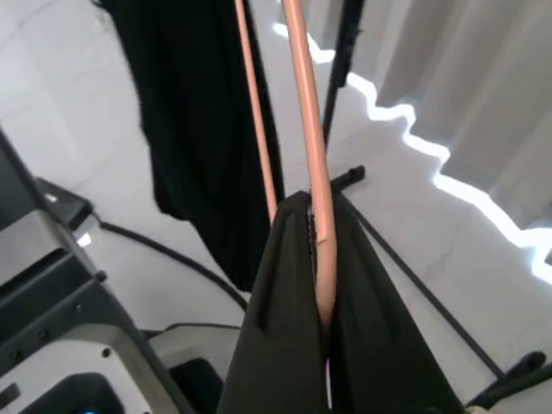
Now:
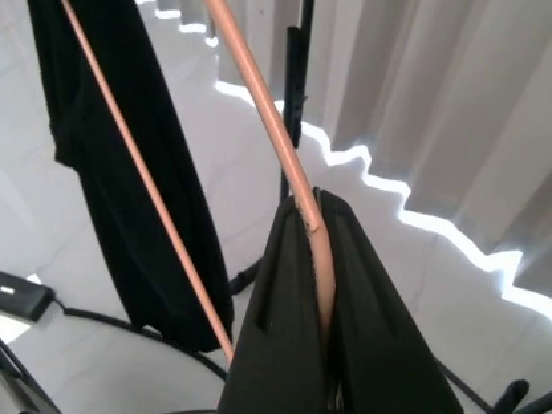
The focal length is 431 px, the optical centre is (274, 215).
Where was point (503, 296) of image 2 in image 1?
[533, 272]
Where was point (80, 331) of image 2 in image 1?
[113, 244]
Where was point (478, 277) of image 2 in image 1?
[509, 251]
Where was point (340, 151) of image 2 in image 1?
[384, 108]
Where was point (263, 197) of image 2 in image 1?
[301, 144]
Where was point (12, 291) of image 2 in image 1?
[55, 199]
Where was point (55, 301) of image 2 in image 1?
[92, 215]
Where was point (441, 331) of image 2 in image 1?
[461, 296]
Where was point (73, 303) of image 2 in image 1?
[109, 218]
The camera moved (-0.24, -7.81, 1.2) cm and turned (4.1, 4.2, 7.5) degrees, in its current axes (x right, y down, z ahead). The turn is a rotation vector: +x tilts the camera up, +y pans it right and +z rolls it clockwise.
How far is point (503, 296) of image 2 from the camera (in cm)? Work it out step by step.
In image 1: (533, 272)
Lens distortion: small
Corrected for the turn = (533, 272) rotated by (-4.1, -4.2, -7.5) degrees = (501, 269)
Shift in y = 269 - 296 = -27 px
Pixels from centre = 269 - 215 = 54 px
Depth = (focal length · move down - pixels from centre · move ahead) / shift = (431 · (-7.81) - 54 · 1.2) / (-27) = (-3366.11 - 64.8) / (-27) = -3430.91 / (-27) = 127.1 cm
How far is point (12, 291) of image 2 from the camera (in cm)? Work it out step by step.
In image 1: (55, 199)
Lens distortion: small
Corrected for the turn = (55, 199) rotated by (-4.1, -4.2, -7.5) degrees = (15, 262)
Shift in y = 262 - 291 = -29 px
Pixels from centre = 262 - 215 = 47 px
Depth = (focal length · move down - pixels from centre · move ahead) / shift = (431 · (-7.81) - 47 · 1.2) / (-29) = (-3366.11 - 56.4) / (-29) = -3422.51 / (-29) = 118.0 cm
